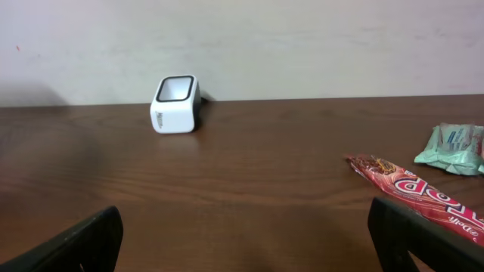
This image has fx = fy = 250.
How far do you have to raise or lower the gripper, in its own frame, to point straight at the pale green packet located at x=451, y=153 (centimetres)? 9.0 cm down.
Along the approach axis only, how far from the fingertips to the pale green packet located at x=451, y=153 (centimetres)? About 22.2 cm.
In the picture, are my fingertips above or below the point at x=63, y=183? Below.
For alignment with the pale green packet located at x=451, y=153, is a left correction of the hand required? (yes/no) No.
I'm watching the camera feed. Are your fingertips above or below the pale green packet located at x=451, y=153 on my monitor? Below.
